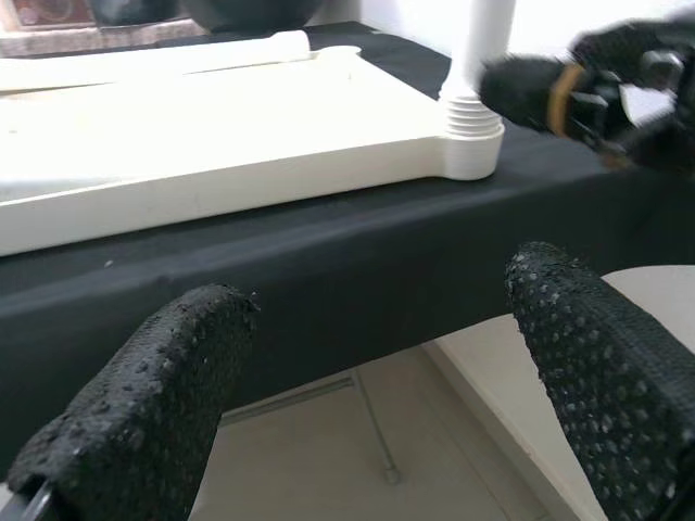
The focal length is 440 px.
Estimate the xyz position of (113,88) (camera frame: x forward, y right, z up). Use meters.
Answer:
(0.474, -0.261, 0.186)

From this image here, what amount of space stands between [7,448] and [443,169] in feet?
1.029

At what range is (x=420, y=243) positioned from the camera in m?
0.276

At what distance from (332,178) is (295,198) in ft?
0.095

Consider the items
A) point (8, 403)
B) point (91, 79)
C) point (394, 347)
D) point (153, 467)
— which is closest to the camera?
point (153, 467)

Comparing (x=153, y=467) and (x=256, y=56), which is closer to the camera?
(x=153, y=467)

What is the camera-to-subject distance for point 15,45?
104.4 centimetres

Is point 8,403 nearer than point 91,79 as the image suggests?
Yes

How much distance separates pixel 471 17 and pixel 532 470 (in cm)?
78.7

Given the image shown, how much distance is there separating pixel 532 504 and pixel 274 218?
80.3 centimetres

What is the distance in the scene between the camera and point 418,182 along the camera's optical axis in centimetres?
32.8

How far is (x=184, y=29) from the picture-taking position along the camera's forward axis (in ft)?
3.697

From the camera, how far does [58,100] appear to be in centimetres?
46.2

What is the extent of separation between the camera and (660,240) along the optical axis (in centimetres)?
35.3

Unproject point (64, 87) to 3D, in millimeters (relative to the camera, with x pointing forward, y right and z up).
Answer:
(465, -308, 184)

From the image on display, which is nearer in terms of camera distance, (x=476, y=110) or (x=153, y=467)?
(x=153, y=467)

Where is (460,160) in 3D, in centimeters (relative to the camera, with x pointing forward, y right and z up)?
(32.3, 7.8, 7.3)

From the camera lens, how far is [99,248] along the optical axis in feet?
0.877

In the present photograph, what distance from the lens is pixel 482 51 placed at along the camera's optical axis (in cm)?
29.5

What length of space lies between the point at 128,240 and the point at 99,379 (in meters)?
0.237

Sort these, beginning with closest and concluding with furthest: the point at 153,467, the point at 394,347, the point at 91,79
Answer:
the point at 153,467
the point at 394,347
the point at 91,79

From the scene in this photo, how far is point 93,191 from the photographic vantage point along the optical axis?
263 millimetres
